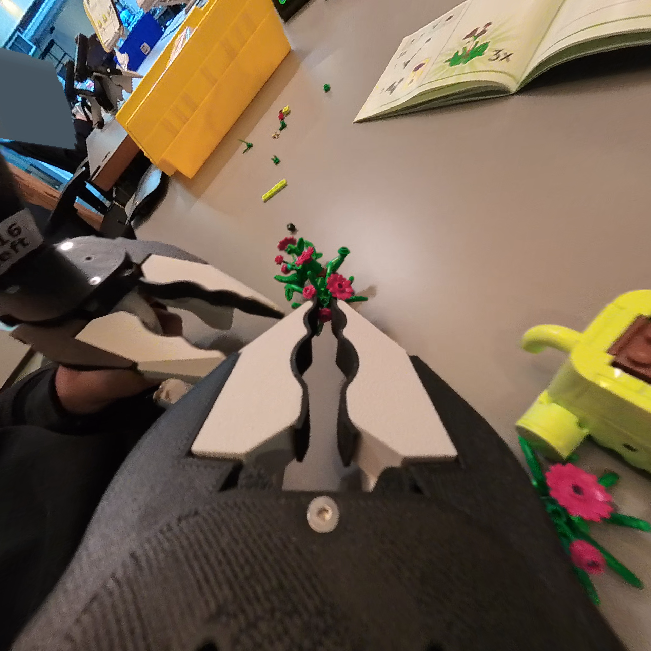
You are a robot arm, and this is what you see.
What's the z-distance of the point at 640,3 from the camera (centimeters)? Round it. 13
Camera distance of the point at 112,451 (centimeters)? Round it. 22
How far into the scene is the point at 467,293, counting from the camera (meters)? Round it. 0.15
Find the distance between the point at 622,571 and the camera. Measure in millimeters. 82
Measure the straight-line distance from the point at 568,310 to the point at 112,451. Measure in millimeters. 315
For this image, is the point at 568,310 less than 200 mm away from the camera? Yes.
